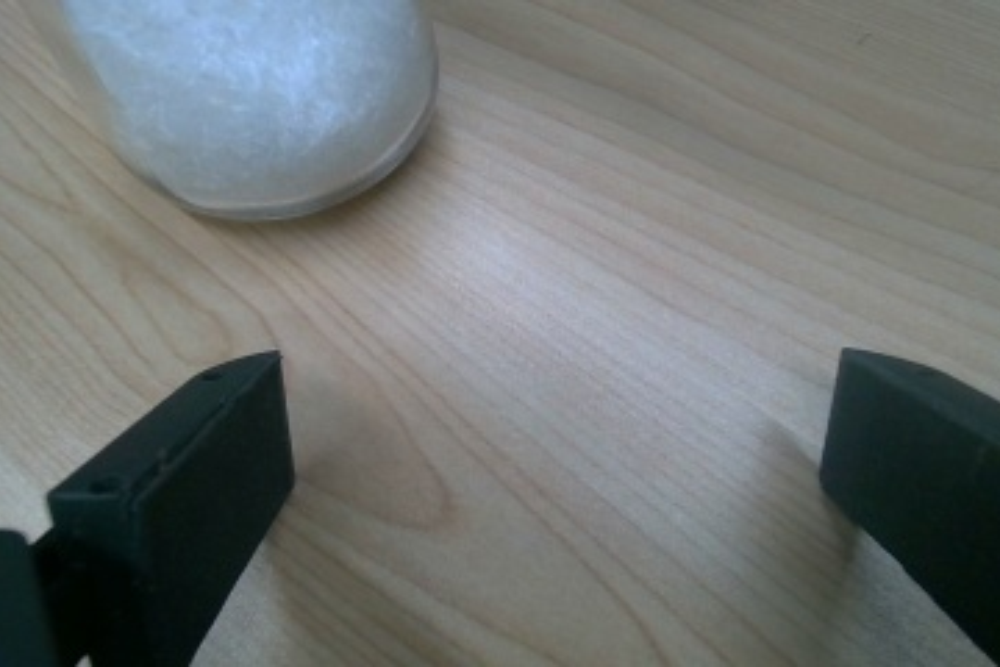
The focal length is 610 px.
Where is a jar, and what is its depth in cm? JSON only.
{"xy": [256, 101], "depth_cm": 12.0}
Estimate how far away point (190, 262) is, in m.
0.143
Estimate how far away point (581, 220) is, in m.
0.152
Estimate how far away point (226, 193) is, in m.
0.129
